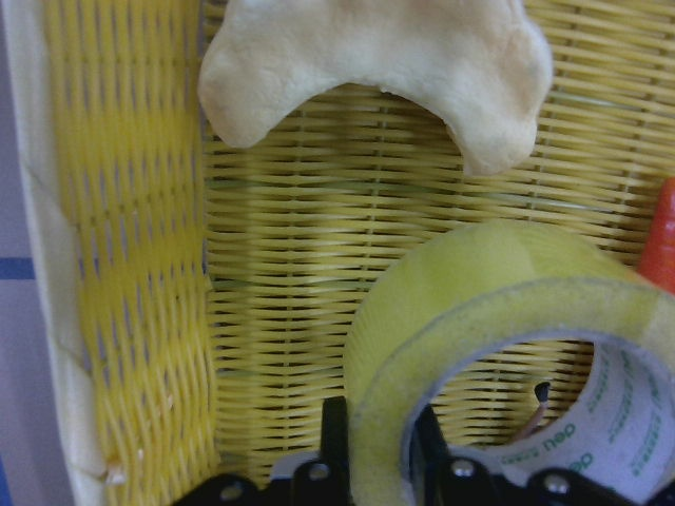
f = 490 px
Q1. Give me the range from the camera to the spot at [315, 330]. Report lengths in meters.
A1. about 0.225 meters

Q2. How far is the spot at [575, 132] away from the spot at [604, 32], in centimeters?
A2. about 3.8 centimeters

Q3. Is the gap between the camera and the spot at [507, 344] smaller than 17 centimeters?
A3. yes

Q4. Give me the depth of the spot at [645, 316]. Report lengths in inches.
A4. about 4.7 inches

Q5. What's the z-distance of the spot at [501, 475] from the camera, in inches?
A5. about 4.6 inches

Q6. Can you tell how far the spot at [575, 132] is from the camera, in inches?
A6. about 7.9 inches

